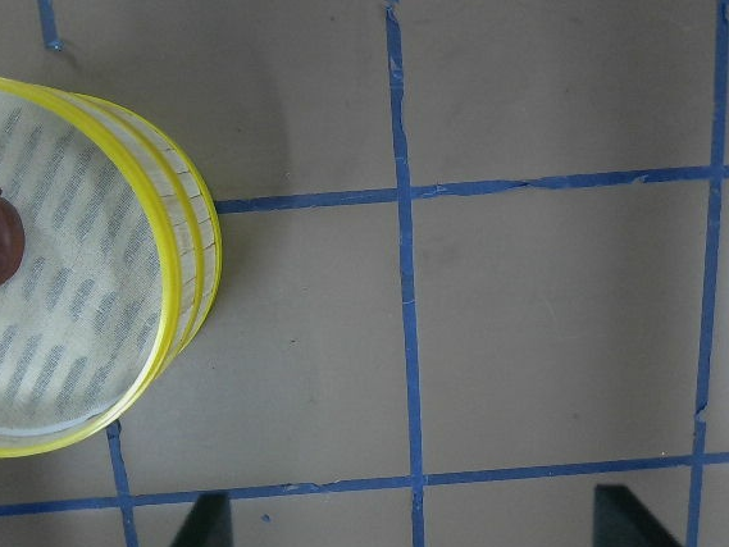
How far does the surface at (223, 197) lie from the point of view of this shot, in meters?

Maybe 0.446 m.

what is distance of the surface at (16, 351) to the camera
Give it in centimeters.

The surface at (16, 351) sits about 37.9 cm away.

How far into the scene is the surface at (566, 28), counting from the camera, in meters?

Approximately 0.423 m.

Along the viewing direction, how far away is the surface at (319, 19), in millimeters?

About 422 mm.

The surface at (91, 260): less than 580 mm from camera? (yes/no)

Yes.

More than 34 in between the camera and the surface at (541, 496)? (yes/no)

No.

